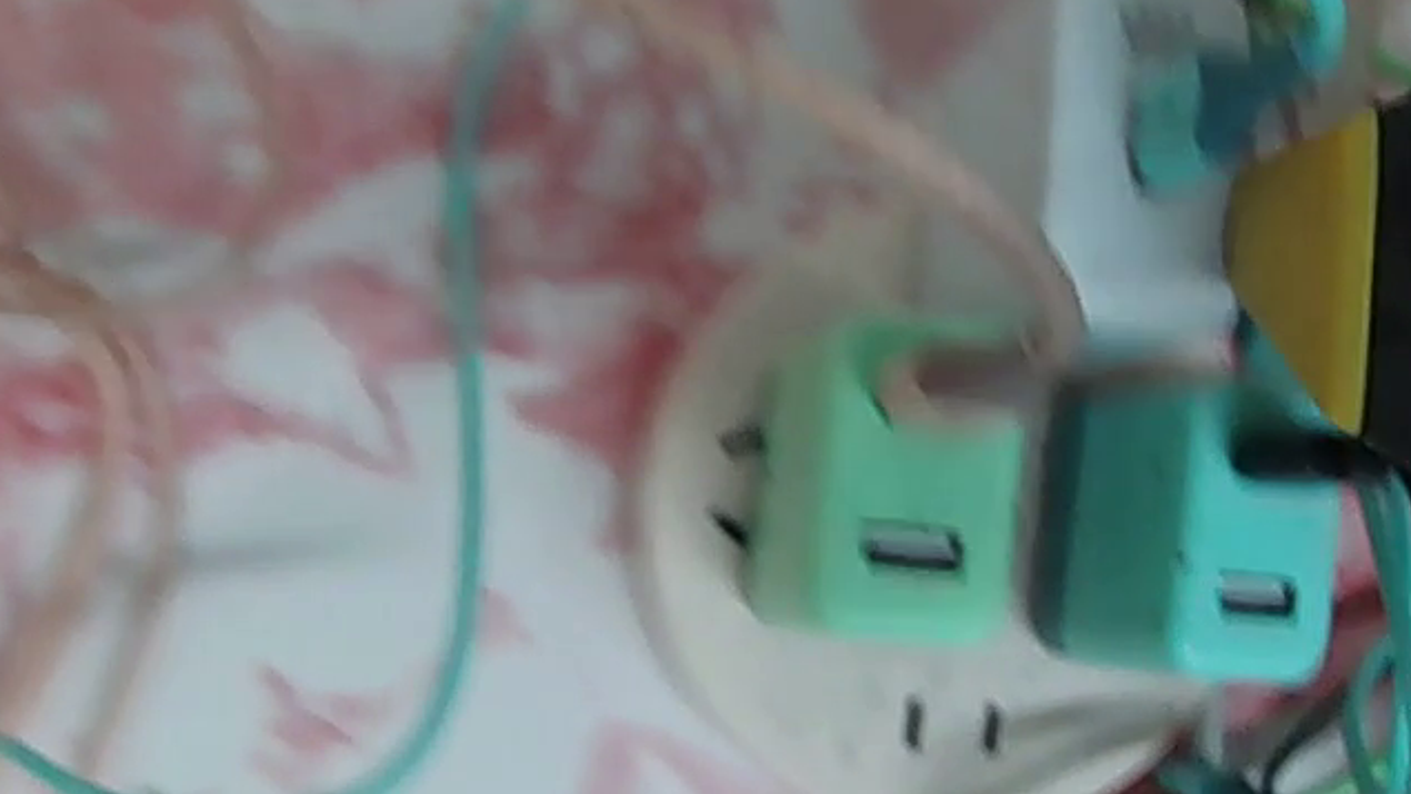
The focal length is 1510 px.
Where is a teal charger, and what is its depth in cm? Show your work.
Position in the image: (1183, 550)
Opposite edges: (1177, 672), (1202, 377)
Apparent size = sqrt((1202 - 1177)^2 + (672 - 377)^2) = 296 px
Physical size ≈ 3.8 cm
Depth = focal length * physical size / apparent size = 1510 * 3.8 / 296 = 19.4 cm
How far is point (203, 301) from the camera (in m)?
0.237
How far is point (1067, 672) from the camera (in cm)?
25.5
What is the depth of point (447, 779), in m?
0.231
